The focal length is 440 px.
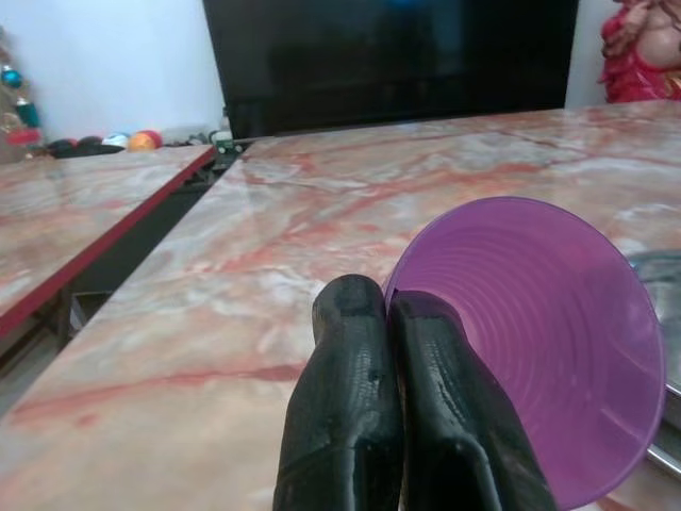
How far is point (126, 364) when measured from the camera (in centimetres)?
31.9

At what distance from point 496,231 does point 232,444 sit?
196 mm

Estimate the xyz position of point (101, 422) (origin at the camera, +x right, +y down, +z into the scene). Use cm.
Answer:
(-15.2, 10.5, 27.0)

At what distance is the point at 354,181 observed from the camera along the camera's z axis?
2.062 feet

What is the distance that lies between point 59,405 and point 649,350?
0.33 meters

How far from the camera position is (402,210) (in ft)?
1.69

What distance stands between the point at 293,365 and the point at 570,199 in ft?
1.23

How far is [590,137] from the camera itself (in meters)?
0.68

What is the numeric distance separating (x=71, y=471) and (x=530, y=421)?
24.7 cm

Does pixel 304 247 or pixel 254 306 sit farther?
pixel 304 247

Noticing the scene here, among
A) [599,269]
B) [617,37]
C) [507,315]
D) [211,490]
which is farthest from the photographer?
[617,37]

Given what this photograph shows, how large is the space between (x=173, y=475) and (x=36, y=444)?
0.327 feet

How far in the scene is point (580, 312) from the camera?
12.5 centimetres

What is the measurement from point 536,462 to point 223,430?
0.753 ft

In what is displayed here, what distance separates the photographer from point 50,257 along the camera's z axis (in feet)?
1.69

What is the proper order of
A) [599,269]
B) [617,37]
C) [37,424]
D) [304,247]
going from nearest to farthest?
[599,269] < [37,424] < [304,247] < [617,37]

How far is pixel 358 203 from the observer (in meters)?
0.55

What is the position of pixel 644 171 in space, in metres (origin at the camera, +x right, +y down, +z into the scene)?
(0.375, -0.105, 0.530)

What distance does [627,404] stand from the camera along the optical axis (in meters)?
0.11

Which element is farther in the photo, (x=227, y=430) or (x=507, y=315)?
(x=227, y=430)

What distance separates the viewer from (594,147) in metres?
0.64

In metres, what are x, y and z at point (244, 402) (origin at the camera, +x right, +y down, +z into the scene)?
(-0.062, 0.093, 0.271)

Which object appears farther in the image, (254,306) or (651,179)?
(651,179)
